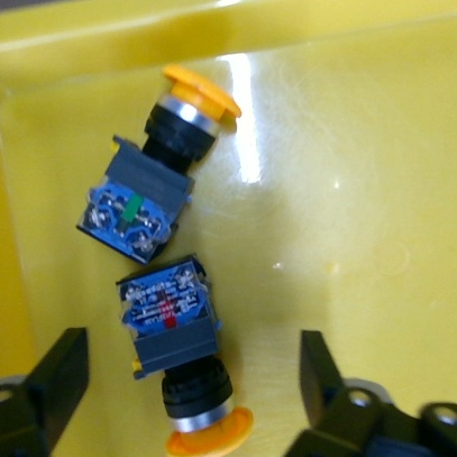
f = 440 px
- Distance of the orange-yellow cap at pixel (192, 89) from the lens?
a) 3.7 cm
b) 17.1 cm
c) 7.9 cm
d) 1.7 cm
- b
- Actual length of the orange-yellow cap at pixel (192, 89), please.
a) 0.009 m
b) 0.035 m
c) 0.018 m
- b
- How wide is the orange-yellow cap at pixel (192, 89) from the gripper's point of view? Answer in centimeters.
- 1.1 cm
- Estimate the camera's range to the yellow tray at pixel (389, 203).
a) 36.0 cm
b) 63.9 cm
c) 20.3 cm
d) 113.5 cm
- c
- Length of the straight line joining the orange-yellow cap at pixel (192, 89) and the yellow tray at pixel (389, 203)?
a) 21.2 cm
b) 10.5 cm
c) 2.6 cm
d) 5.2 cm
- b
